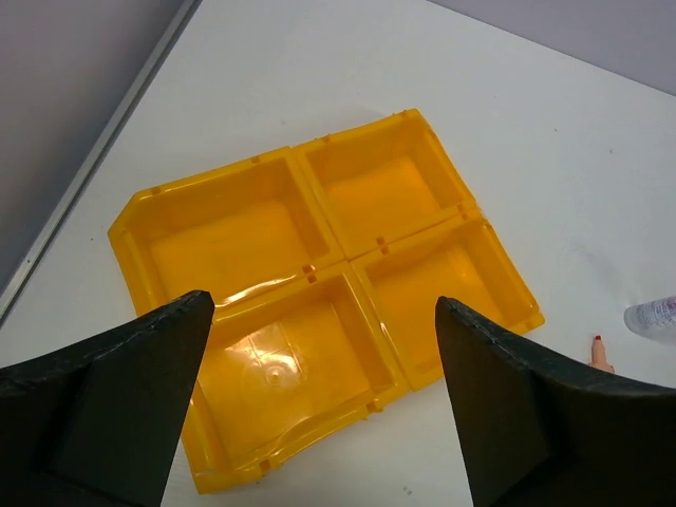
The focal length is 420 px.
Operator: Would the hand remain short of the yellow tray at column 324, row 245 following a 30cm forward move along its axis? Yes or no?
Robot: No
